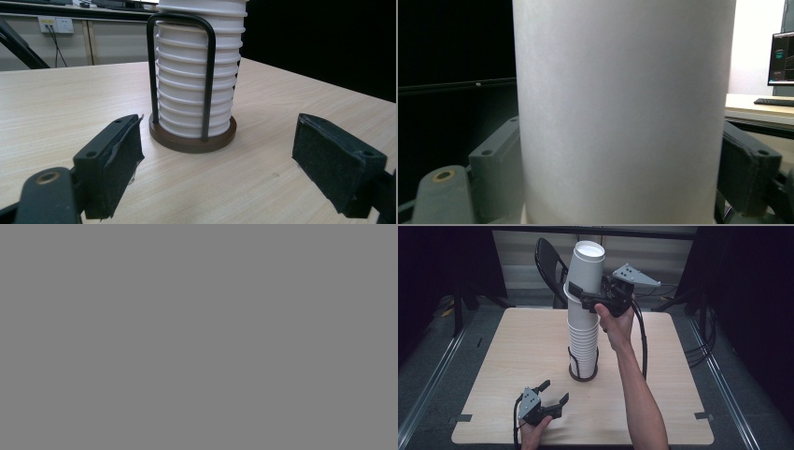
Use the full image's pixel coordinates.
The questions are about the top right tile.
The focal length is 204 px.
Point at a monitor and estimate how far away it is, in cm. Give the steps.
Position in the image: (781, 58)
Endpoints: (780, 33), (780, 85)
Apparent size = 85 − 33 = 52 px
Real size ≈ 35.0 cm
Depth = focal length × real size ÷ apparent size = 204 × 35.0 ÷ 52 = 137.3 cm
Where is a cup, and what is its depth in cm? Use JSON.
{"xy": [622, 112], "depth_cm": 5.1}
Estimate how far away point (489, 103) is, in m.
1.093
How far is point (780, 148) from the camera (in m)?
1.197
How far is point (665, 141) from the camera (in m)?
0.053
